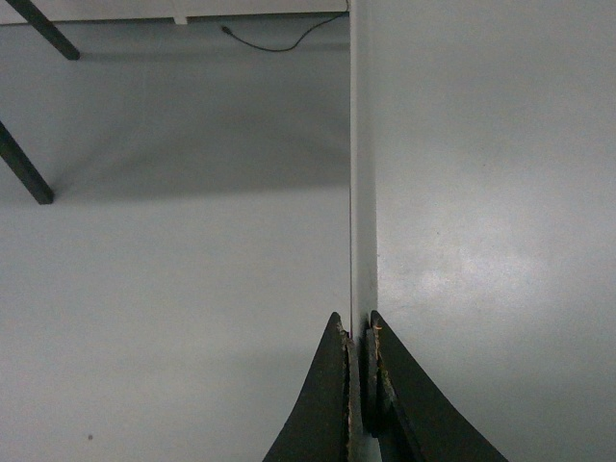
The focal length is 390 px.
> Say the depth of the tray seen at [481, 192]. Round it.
Around 5 inches
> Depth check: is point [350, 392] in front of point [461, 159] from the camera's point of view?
Yes
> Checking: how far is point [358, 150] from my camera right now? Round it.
Around 5 inches
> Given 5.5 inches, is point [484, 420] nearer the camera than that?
Yes
